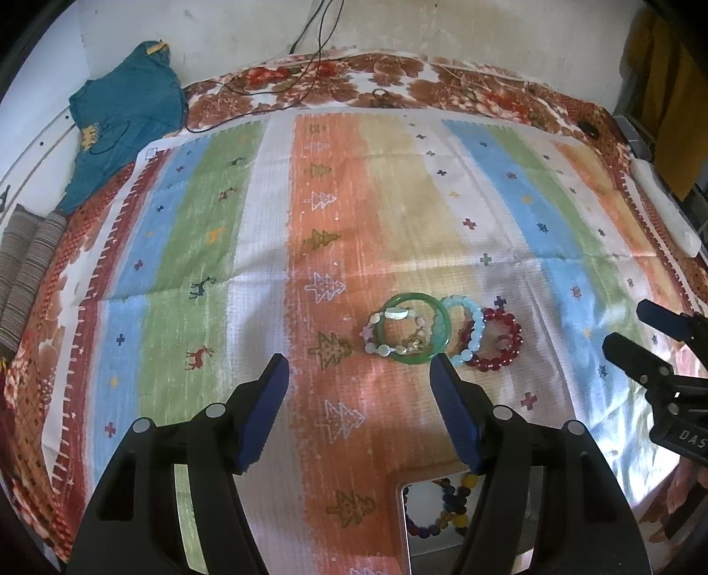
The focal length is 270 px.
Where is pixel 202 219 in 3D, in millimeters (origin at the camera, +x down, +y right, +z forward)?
(-103, -222, 330)

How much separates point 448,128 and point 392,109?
0.135 metres

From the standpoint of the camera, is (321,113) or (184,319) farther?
(321,113)

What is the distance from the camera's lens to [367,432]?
0.702 feet

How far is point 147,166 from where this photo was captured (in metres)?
0.423

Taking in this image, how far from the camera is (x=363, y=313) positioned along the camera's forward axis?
273 millimetres

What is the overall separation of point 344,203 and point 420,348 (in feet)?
0.686

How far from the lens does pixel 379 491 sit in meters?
0.186

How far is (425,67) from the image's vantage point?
576mm

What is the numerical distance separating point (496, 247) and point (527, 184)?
8.22 inches

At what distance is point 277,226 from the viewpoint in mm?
323

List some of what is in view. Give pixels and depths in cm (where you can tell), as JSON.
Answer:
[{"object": "small tray", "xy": [404, 531]}, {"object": "floral bedspread", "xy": [398, 84], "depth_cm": 55.7}, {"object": "striped cloth", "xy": [266, 221], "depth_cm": 32.6}, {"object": "light blue bead bracelet", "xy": [476, 330]}, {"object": "green bangle", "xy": [436, 350]}, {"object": "folded grey cloth", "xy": [27, 274]}]

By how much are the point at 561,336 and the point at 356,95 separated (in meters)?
0.649

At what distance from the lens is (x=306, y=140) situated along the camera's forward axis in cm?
42.1

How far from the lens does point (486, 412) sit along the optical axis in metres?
0.071

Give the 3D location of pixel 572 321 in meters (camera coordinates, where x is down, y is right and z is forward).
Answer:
(0.037, 0.273, 0.268)

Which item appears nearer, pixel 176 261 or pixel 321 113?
pixel 176 261

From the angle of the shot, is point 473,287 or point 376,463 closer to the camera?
point 376,463
